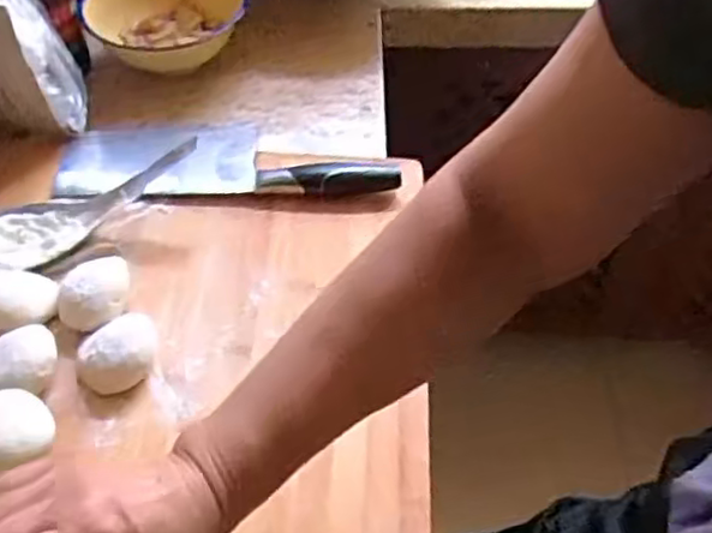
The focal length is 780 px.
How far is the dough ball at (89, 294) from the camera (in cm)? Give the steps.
Endpoints: (93, 258), (93, 331)
Physical span ~ 5.7 cm
Span in pixels = 331 - 258 = 73 px
Distance = focal length * physical span / span in pixels = 780 * 5.7 / 73 = 60.9 cm
